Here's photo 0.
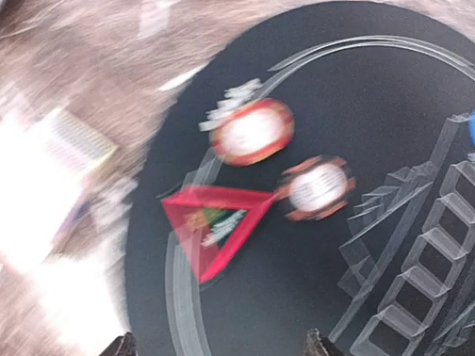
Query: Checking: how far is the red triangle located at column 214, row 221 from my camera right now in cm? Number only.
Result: 20.9
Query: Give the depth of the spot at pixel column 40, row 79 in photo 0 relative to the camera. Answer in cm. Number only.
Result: 23.6
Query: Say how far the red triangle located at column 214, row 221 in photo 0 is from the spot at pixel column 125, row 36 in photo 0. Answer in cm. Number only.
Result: 17.3
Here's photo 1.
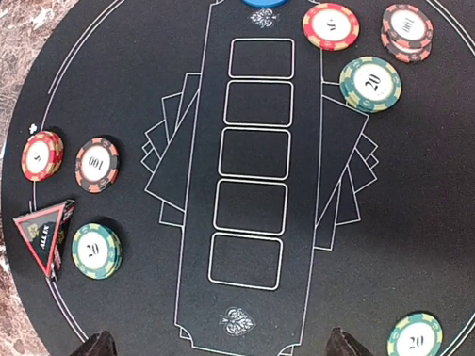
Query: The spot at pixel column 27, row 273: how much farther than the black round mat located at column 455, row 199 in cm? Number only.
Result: 5.0
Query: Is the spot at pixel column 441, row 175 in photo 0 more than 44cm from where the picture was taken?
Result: Nope
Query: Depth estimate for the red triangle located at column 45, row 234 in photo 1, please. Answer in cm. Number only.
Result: 22.3
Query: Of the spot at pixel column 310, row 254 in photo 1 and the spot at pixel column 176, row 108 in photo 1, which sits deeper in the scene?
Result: spot at pixel column 176, row 108 in photo 1
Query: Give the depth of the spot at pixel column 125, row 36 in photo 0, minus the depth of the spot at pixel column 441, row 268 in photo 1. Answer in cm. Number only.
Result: 6.8
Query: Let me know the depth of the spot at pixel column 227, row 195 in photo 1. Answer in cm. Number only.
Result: 21.2
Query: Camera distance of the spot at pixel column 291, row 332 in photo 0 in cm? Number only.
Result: 20.4
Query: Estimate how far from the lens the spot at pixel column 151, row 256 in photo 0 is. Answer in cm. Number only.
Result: 21.0
